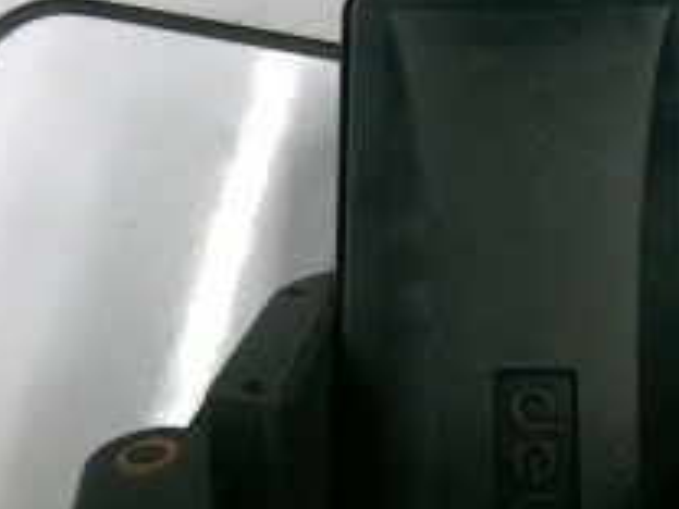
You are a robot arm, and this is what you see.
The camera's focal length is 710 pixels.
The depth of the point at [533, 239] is 0.077 m.
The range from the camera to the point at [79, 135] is 0.140 m.
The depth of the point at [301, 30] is 0.141 m.
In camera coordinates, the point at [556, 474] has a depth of 0.072 m.
